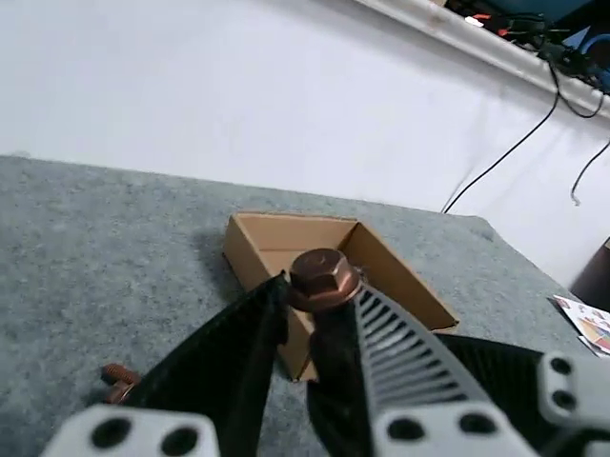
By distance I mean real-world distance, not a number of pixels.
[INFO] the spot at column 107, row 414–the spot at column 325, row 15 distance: 45.0 cm
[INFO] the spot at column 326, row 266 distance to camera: 11.4 cm
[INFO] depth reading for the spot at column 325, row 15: 44.3 cm
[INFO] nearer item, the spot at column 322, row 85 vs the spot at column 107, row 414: the spot at column 107, row 414
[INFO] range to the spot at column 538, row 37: 59.5 cm
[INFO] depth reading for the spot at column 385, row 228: 53.6 cm
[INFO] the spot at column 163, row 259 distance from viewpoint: 33.1 cm
